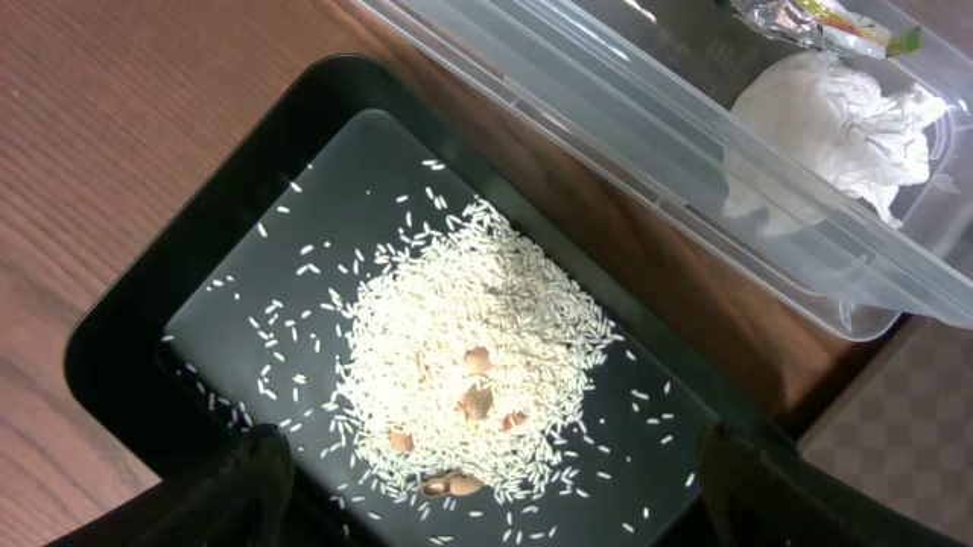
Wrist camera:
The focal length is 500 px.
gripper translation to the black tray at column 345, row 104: left by 6.7 cm; up by 4.3 cm; forward by 17.1 cm
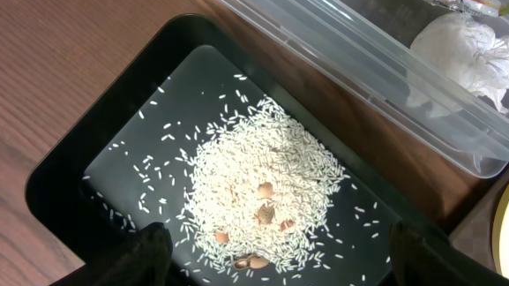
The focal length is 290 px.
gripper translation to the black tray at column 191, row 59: left by 7.1 cm; up by 2.4 cm; forward by 17.3 cm
